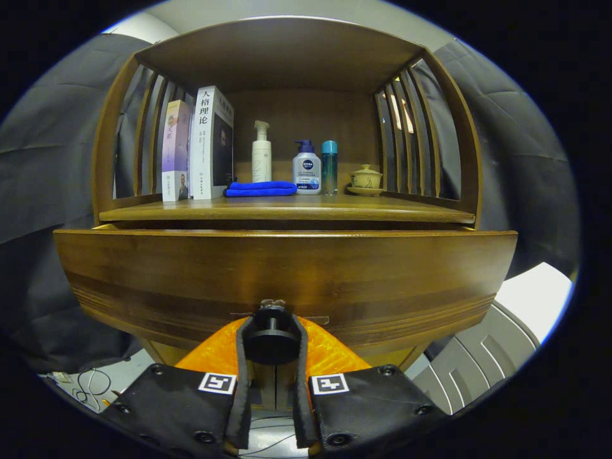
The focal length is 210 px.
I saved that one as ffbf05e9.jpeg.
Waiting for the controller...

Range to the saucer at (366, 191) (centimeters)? 45.9
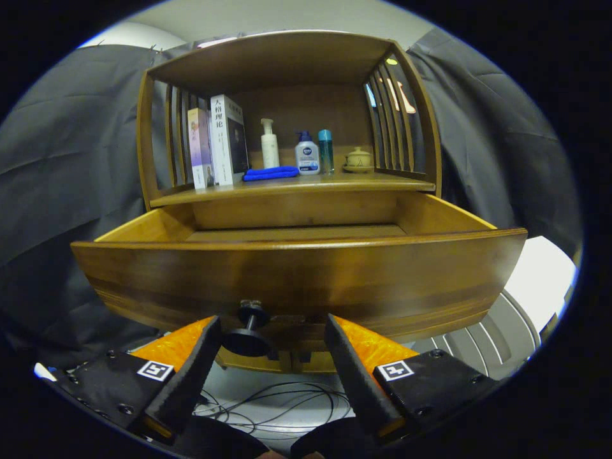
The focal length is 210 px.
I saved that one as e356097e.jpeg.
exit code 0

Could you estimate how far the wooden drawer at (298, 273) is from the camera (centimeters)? 13.5
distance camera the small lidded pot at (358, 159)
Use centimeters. 52.8
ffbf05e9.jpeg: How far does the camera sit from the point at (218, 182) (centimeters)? 36.6
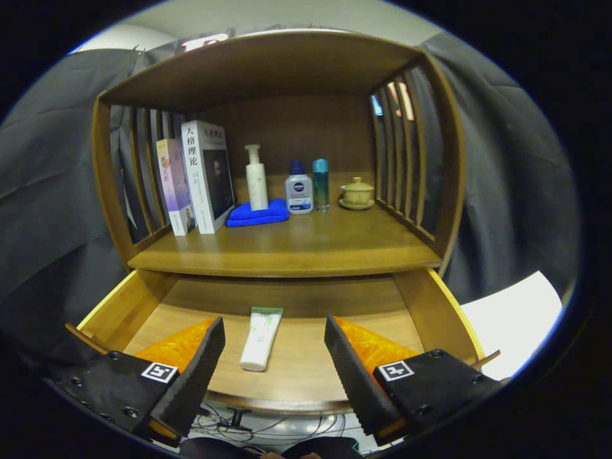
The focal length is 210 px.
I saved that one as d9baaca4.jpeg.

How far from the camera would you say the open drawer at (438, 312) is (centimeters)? 21.7
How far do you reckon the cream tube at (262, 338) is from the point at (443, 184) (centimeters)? 34.9
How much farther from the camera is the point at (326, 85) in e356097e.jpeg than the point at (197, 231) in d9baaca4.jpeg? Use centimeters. 11.2
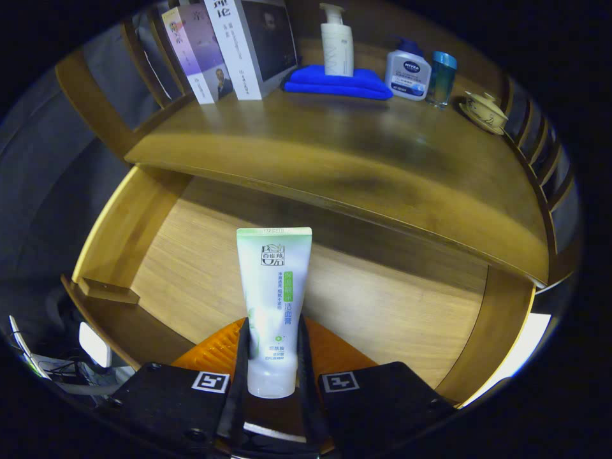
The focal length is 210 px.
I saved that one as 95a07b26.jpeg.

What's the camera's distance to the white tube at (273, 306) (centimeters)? 11.3
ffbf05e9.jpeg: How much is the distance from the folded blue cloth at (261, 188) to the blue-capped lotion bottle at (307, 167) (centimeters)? 11.7
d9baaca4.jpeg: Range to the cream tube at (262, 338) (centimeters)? 24.8
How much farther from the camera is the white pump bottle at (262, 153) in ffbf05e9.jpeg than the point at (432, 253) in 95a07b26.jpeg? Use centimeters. 17.8
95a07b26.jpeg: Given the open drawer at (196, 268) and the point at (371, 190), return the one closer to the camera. point at (371, 190)
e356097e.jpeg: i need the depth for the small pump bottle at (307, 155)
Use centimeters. 52.0
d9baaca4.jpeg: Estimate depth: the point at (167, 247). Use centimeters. 33.2
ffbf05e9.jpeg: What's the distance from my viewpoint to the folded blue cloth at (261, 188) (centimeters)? 38.2
